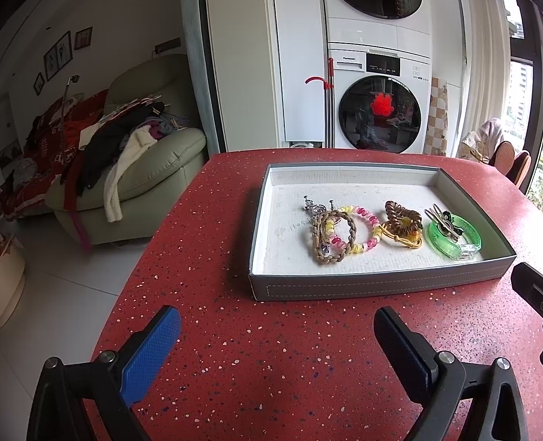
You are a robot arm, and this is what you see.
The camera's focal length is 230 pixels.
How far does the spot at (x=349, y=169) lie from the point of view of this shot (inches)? 12.9
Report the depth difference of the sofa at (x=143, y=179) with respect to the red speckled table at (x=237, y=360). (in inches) 26.2
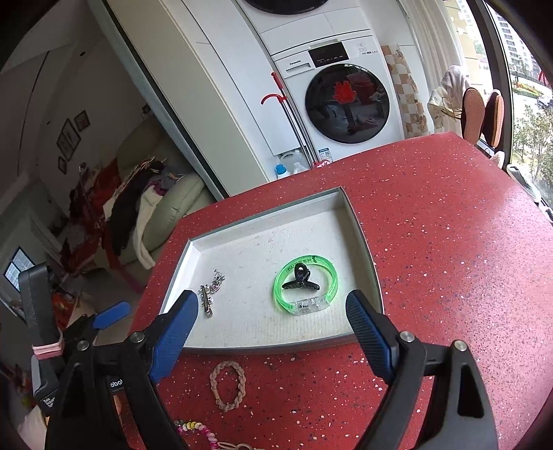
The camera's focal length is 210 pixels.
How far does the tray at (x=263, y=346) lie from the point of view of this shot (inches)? 6.9
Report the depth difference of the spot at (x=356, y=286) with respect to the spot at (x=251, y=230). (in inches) -5.6
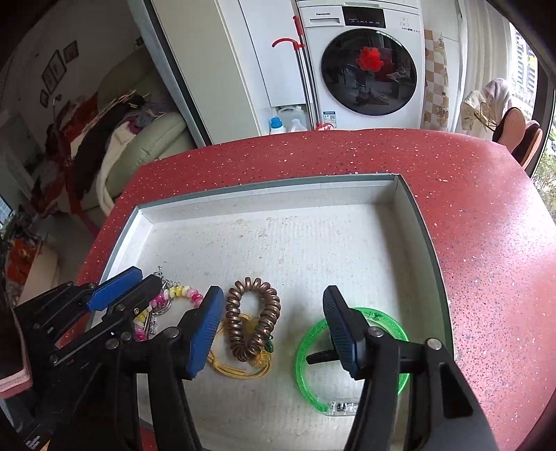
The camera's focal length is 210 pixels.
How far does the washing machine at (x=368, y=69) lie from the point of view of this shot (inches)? 27.8
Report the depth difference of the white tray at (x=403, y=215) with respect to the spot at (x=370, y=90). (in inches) -25.3
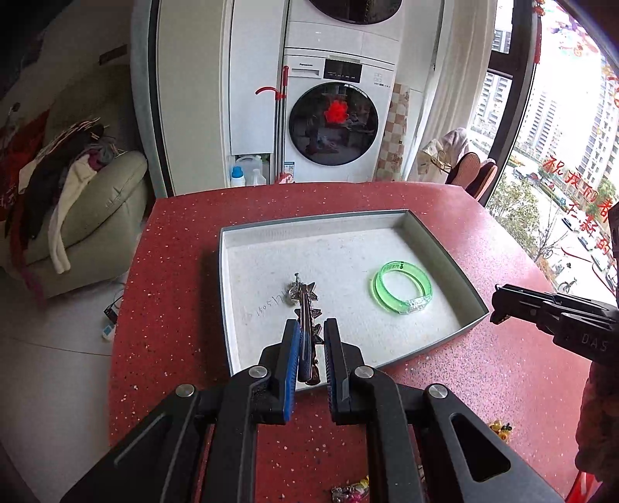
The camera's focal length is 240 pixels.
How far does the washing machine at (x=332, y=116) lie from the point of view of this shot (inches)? 42.0
